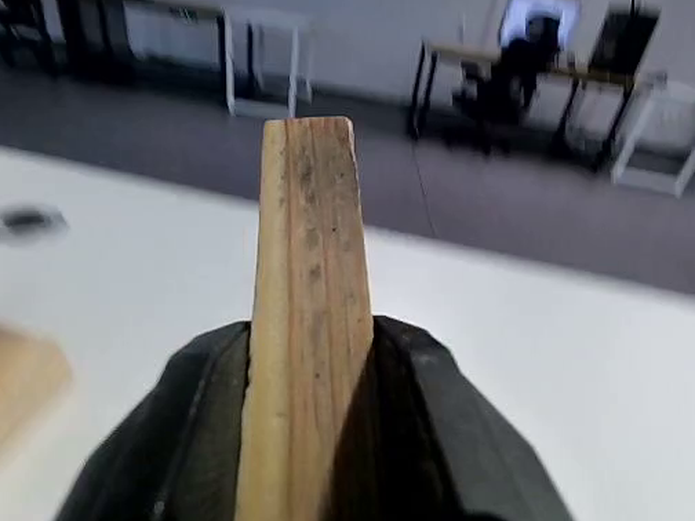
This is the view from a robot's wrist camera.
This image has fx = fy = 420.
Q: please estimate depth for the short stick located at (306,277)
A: 96 millimeters
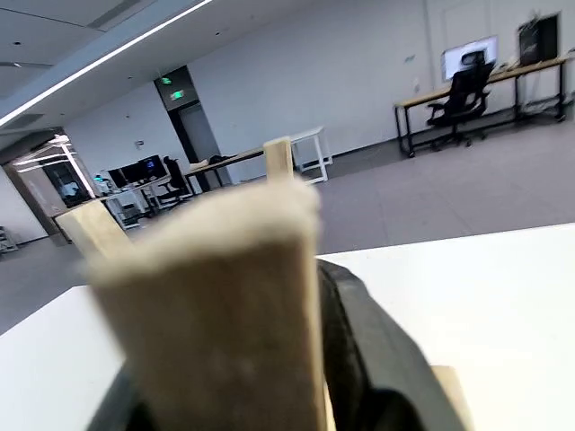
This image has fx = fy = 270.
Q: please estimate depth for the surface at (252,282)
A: 51 millimeters
